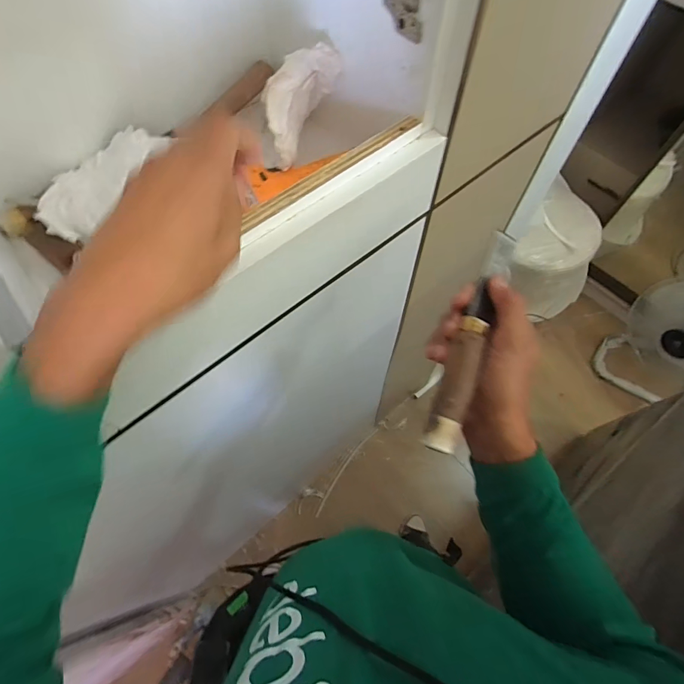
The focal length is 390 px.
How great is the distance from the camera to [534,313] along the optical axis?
1397 millimetres

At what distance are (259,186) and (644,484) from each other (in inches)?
33.02

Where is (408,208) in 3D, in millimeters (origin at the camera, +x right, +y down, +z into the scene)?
(79, -159, 464)

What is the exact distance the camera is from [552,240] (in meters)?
1.292

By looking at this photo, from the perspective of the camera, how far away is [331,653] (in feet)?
0.909

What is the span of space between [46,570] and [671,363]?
1.849 m

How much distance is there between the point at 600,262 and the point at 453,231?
1.458m

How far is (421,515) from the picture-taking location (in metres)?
1.410

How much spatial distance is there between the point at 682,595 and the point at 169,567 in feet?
3.889

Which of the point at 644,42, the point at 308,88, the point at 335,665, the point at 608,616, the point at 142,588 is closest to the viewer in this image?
the point at 335,665

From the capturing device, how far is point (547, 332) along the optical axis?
1.644 metres

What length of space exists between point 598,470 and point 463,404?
0.778 metres

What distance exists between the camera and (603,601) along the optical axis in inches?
13.20

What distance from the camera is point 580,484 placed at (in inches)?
34.82

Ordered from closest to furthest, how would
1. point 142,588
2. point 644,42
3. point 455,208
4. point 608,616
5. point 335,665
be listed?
point 335,665 → point 608,616 → point 455,208 → point 142,588 → point 644,42

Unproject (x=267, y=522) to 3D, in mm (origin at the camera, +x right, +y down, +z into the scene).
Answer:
(-271, 657, 1415)

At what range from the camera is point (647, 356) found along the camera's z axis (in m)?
1.514

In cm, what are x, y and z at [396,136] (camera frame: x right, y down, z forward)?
(5.4, -20.7, 38.9)

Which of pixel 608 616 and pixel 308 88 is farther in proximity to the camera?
pixel 308 88

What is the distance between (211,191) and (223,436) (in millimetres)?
444

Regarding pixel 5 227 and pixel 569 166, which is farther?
pixel 569 166

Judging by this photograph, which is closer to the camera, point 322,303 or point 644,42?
point 322,303

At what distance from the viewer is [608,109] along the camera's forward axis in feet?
4.933
